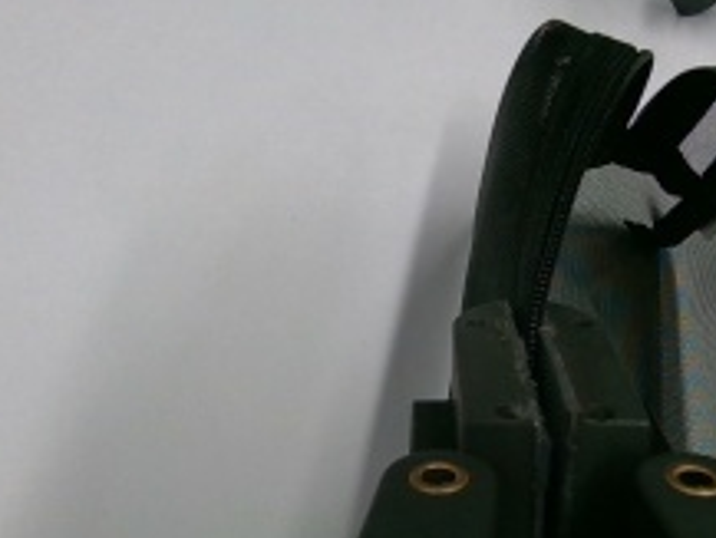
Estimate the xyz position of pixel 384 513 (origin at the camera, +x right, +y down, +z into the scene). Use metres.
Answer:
(0.003, 0.023, 0.066)

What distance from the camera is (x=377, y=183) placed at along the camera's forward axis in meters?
0.222

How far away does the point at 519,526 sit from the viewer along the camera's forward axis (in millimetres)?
78

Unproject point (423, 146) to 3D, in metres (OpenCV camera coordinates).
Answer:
(0.022, -0.039, 0.229)

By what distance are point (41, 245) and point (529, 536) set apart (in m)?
0.175

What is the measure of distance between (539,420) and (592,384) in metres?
0.010

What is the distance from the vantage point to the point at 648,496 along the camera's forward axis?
6.5 centimetres

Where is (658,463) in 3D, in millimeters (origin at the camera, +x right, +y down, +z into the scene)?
(31, 20, 70)

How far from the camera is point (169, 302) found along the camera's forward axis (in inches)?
7.92

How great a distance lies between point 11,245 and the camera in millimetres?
214

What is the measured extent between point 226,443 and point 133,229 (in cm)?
7.2

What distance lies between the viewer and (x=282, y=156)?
9.01 inches

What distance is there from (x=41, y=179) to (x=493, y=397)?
184 millimetres

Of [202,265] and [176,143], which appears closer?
[202,265]

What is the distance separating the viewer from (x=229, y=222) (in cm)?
21.5

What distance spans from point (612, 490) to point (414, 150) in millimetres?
166

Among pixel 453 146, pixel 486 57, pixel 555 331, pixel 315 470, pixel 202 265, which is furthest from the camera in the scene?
pixel 486 57

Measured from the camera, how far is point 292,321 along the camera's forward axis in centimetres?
19.6

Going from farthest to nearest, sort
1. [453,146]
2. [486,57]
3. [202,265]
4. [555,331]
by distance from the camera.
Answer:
[486,57] → [453,146] → [202,265] → [555,331]

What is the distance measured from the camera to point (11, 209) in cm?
22.1

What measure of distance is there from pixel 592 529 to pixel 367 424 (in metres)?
0.106

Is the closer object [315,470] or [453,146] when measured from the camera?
[315,470]

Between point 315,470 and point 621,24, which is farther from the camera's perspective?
point 621,24
